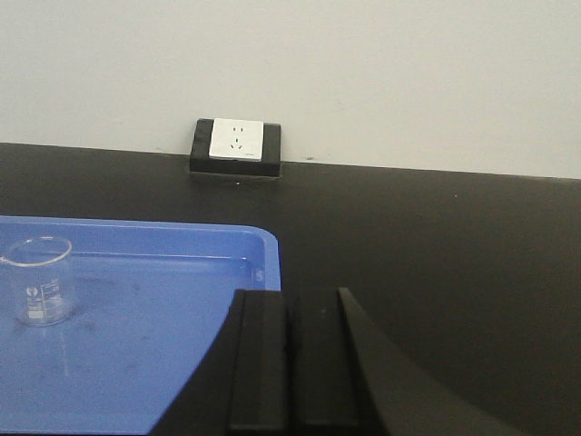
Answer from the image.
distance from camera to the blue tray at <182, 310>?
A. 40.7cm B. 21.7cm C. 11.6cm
A
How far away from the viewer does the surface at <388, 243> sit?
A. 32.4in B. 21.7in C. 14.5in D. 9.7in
B
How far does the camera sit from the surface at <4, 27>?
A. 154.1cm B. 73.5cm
B
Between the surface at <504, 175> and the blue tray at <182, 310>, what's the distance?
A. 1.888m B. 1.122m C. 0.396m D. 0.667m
D
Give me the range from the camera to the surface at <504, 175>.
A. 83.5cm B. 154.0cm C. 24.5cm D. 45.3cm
A
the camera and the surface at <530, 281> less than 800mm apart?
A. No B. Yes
B
